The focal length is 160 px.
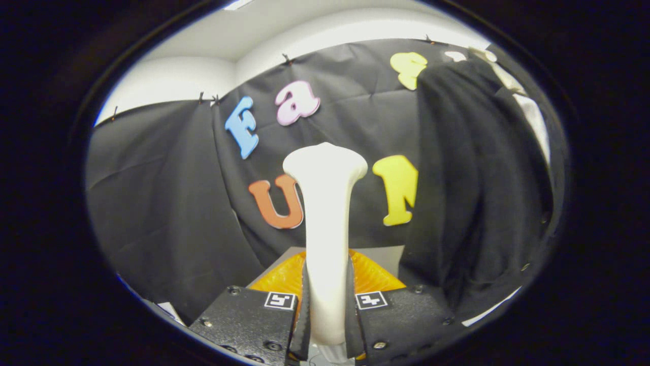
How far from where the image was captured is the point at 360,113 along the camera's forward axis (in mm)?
572

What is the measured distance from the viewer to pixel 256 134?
685 mm

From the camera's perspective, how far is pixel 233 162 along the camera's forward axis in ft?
2.410

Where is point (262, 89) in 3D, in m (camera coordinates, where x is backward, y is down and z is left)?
(-0.624, -0.544, 0.334)

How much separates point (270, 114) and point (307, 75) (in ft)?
0.887

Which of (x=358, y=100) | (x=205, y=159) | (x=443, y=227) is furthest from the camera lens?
(x=205, y=159)

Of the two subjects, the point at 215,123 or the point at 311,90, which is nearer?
the point at 311,90

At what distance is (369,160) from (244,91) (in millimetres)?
765

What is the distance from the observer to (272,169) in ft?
2.349

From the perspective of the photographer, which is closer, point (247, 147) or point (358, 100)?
point (358, 100)

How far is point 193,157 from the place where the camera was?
579 mm

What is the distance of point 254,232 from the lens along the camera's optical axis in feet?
2.608

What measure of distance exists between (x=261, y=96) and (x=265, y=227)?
77.2 centimetres

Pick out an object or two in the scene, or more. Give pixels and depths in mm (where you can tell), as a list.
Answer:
- pale strip [528,112]
- black cloth wall [167,203]
- orange ribbed tray [376,277]: 86 mm
- black garment [477,183]
- white garment steamer [326,213]
- light table [386,254]

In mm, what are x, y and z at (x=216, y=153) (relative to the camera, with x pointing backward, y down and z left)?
(-718, -201, 619)

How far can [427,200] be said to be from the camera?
0.675ft

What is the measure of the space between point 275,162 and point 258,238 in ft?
1.616

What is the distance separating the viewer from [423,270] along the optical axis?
0.224 metres
